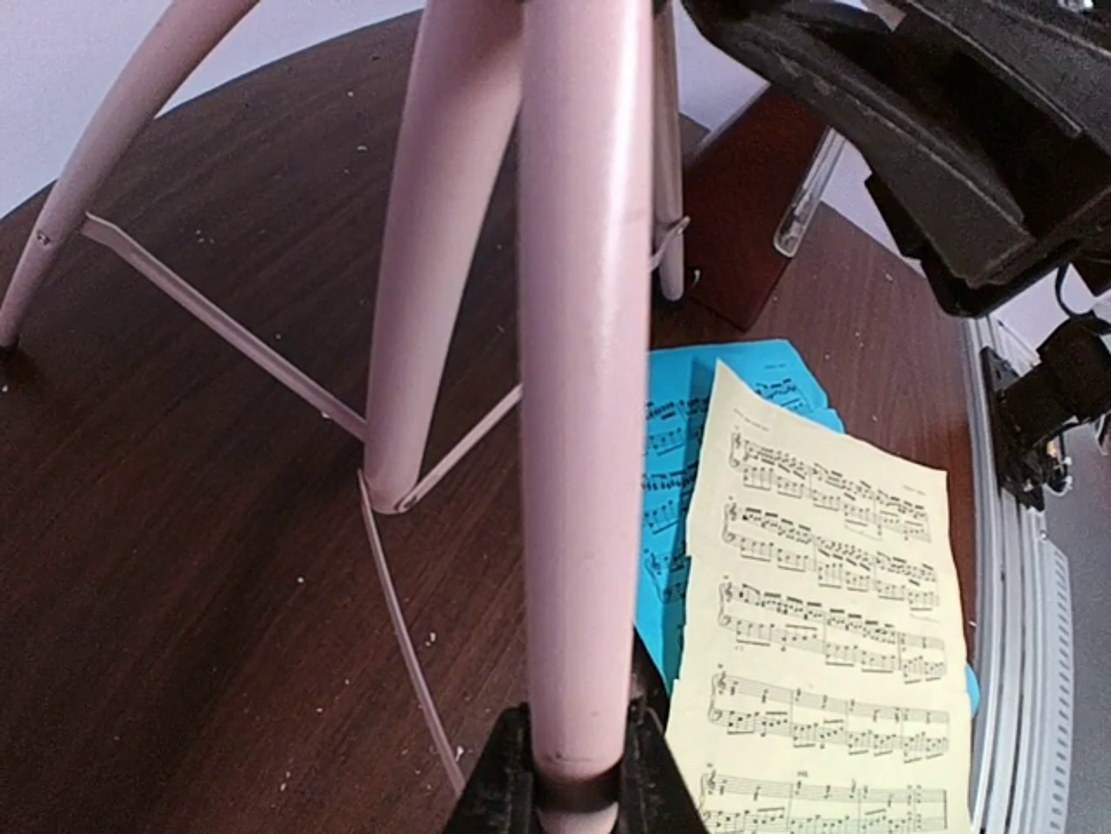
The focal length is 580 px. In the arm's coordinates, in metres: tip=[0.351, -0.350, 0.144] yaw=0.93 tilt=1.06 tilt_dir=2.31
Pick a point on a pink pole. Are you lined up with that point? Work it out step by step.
Pink pole: at (587, 51)
Going straight down, the gripper lands at: (577, 732)
Gap right in the image ≈ -0.026 m
Gap up in the image ≈ 0.042 m
Image right, in the arm's axes = (cos(yaw), sin(yaw)) = (cos(0.93), sin(0.93)) = (0.598, 0.802)
Image up, in the arm's axes = (-sin(yaw), cos(yaw)) = (-0.802, 0.598)
Move = gap right × image right + gap up × image up = -0.026 × (0.598, 0.802) + 0.042 × (-0.802, 0.598) = (-0.049, 0.004) m
Target = tip + move = (0.351, -0.350) + (-0.049, 0.004) = (0.302, -0.346) m
Distance to move = √((-0.049)² + 0.004²) = 0.049 m
Lined up (within 0.02 m)? 0.049 ≥ 0.02, so no
